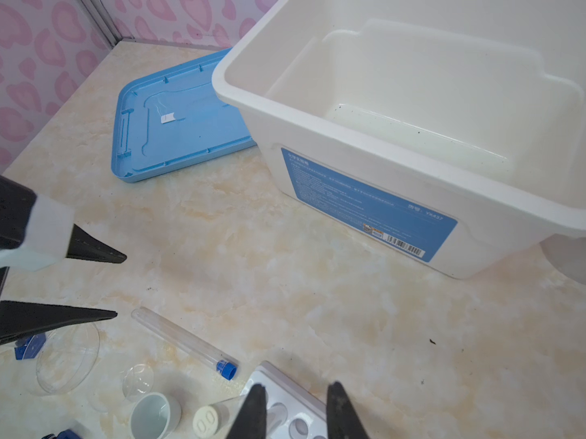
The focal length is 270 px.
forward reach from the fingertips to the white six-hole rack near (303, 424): 8.7 cm
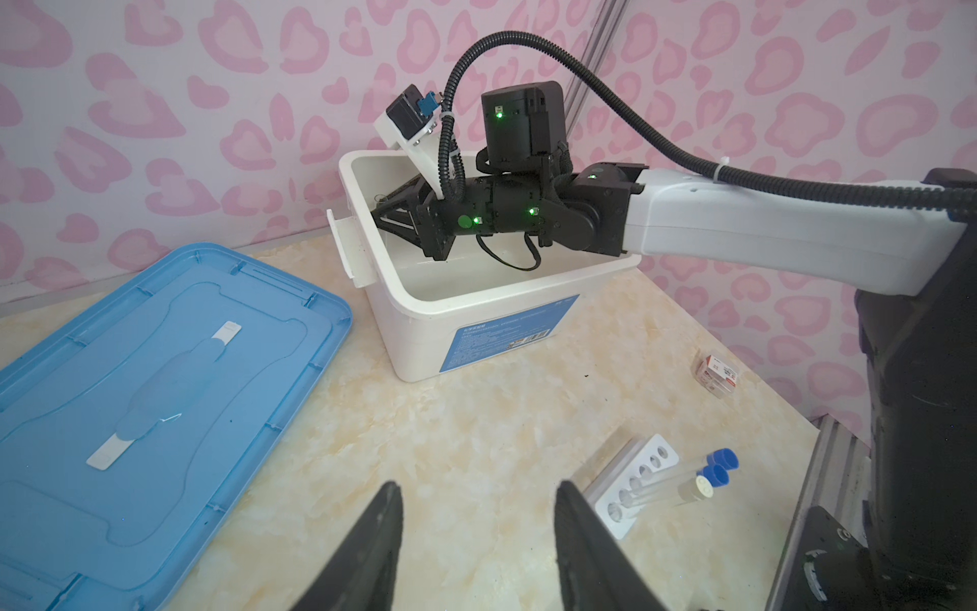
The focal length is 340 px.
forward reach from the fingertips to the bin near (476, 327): 26.0 cm
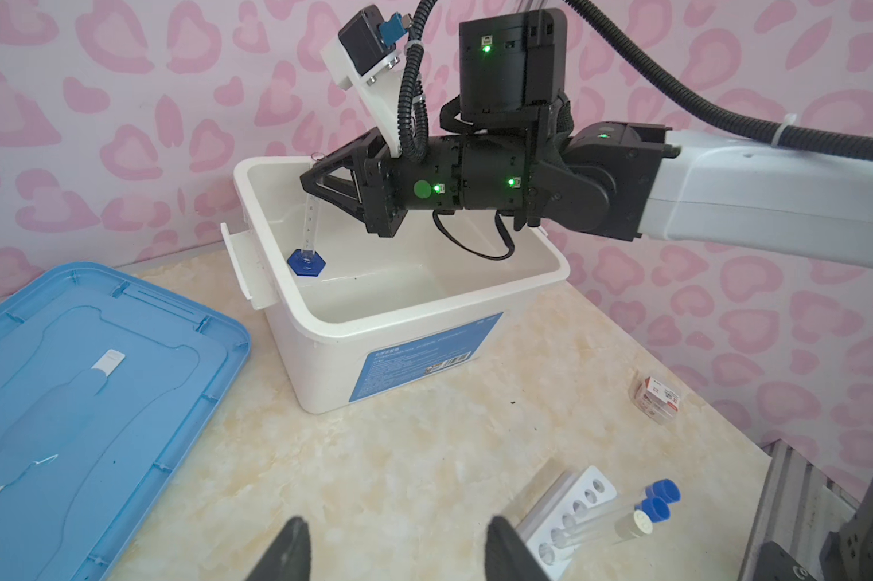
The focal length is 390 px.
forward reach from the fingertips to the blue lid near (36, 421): 21.8 cm
